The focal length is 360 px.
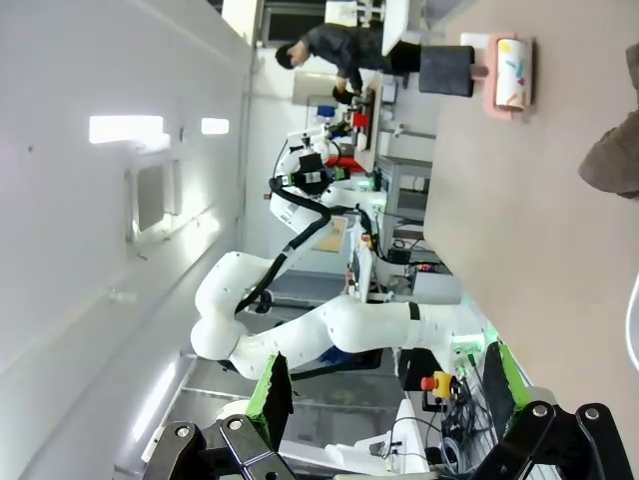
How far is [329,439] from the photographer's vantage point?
11.766ft

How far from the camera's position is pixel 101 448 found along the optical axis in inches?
82.54

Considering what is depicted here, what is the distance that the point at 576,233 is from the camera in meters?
0.338

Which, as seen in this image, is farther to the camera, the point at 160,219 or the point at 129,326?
the point at 160,219

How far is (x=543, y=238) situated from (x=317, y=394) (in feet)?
12.451

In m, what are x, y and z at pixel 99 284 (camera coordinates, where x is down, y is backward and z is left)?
(0.228, -2.186, 1.462)

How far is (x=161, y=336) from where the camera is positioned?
3211 mm

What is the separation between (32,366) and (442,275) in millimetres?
2538

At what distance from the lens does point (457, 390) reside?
33.33 inches

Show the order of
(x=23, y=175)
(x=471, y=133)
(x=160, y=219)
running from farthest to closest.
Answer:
(x=160, y=219), (x=23, y=175), (x=471, y=133)

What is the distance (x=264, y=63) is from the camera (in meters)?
5.581

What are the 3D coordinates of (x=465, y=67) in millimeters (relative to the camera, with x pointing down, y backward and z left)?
(-270, -459, -224)

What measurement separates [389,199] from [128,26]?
2248 mm

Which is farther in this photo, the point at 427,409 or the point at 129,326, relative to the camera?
the point at 129,326

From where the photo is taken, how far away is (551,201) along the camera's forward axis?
391 millimetres

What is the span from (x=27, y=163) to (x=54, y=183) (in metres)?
0.257

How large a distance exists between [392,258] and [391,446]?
1451mm

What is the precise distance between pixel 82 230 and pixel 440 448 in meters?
2.208

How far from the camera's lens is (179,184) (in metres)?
3.403

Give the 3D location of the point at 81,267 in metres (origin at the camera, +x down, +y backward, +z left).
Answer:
(0.104, -1.971, 1.461)

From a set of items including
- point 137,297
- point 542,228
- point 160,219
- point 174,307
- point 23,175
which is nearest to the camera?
point 542,228

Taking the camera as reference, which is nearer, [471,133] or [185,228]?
[471,133]

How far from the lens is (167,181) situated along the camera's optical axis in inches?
123.50
